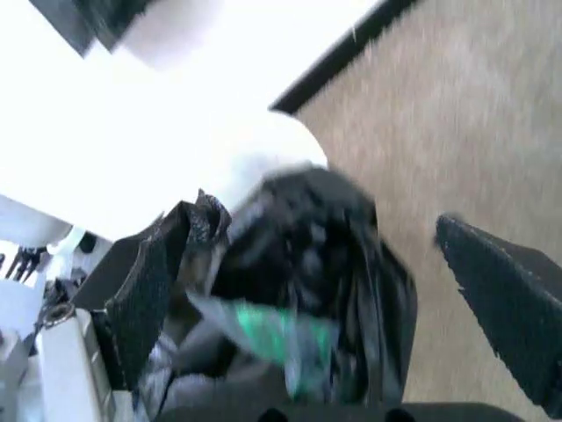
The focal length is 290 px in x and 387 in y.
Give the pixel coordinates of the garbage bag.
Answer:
(306,265)

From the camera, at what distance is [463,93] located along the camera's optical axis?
0.459 meters

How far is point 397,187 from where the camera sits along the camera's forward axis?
0.482 metres

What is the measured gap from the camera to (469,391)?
35.2 cm

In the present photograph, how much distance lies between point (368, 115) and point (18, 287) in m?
1.405

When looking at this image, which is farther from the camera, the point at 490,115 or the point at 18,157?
the point at 18,157

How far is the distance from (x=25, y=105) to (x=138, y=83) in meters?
0.213

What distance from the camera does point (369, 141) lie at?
0.539 m

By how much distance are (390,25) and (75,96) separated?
641 millimetres

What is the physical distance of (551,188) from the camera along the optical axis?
359mm

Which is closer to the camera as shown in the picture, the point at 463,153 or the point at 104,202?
the point at 463,153

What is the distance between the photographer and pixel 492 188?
1.304ft

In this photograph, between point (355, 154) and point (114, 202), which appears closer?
point (355, 154)

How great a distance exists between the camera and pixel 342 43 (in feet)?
1.950

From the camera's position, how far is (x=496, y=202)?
1.280ft

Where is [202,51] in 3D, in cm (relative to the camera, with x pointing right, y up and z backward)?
(-14.6, 23.5, -54.8)

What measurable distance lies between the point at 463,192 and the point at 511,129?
92 millimetres

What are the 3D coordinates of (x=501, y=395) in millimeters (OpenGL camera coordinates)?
(265, -161, -333)
